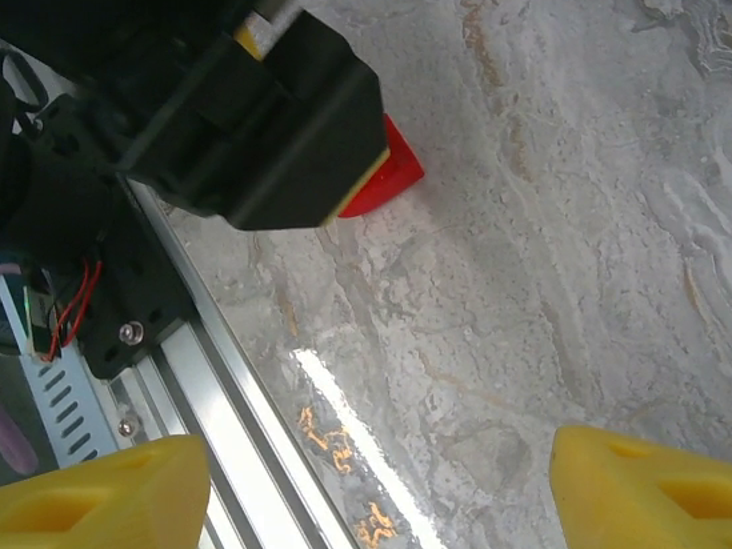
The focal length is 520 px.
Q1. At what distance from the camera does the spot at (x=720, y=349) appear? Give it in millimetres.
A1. 205 millimeters

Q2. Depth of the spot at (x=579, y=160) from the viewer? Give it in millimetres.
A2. 239 millimeters

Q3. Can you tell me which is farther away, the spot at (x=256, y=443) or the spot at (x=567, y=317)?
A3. the spot at (x=256, y=443)

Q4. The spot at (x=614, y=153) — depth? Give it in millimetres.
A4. 234 millimeters

